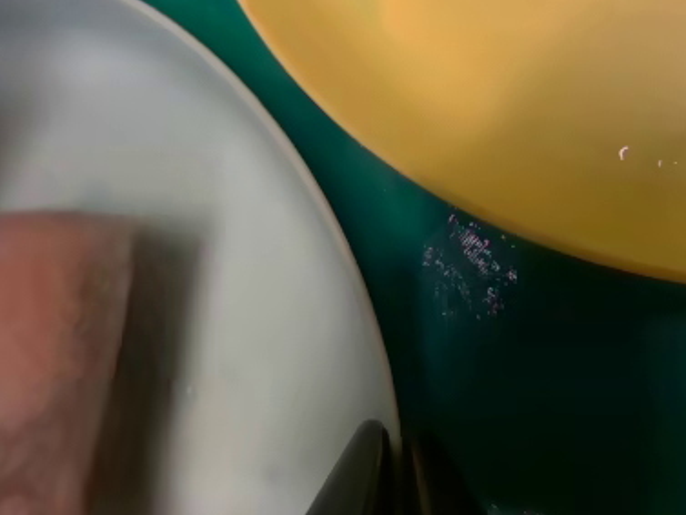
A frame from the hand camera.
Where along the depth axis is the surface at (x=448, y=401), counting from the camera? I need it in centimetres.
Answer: About 10.5 centimeters
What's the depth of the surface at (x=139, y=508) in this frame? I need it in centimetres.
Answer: About 13.0 centimeters
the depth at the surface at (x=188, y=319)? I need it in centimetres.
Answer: About 12.4 centimeters
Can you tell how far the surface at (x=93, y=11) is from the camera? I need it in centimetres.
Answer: About 12.2 centimeters
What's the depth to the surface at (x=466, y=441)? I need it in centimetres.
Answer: About 10.4 centimeters
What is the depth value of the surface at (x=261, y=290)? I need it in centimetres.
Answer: About 11.7 centimeters
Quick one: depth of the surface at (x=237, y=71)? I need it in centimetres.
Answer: About 11.6 centimeters
